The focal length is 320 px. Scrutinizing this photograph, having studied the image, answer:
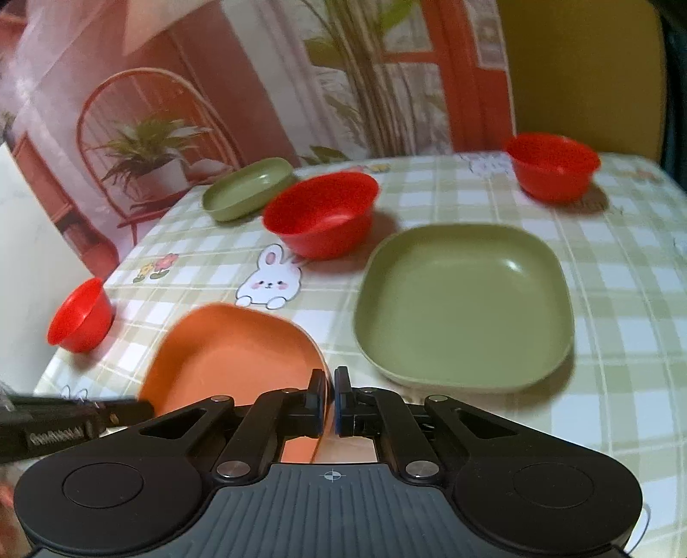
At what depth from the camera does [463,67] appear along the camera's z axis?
1.143ft

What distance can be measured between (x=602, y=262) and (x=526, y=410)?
6.56 inches

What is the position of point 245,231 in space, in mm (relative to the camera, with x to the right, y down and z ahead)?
(-110, -90, 407)

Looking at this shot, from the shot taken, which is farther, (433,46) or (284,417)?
(433,46)

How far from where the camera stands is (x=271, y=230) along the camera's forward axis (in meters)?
0.297

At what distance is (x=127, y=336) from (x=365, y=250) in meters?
0.288

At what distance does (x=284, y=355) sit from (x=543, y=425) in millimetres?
167

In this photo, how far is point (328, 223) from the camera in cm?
34.8

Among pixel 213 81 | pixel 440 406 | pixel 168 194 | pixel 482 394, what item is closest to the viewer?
pixel 440 406

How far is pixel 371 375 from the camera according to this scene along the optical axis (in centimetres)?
21.2

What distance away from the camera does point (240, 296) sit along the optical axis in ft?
1.026

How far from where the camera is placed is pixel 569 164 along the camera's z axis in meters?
0.281

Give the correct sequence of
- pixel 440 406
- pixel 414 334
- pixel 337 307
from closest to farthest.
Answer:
pixel 440 406 → pixel 414 334 → pixel 337 307

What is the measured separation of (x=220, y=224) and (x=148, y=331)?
7.88 inches

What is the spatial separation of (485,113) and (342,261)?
1.143ft

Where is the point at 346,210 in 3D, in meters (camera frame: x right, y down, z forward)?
(0.018, -0.098, 0.344)

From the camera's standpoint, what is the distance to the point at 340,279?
290 mm

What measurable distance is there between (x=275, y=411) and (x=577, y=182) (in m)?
0.340

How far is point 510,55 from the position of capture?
30.6 cm

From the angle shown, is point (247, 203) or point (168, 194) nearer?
point (247, 203)

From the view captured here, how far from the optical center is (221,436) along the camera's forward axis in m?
0.076

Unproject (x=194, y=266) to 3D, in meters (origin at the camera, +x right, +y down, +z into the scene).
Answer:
(-0.173, -0.043, 0.385)
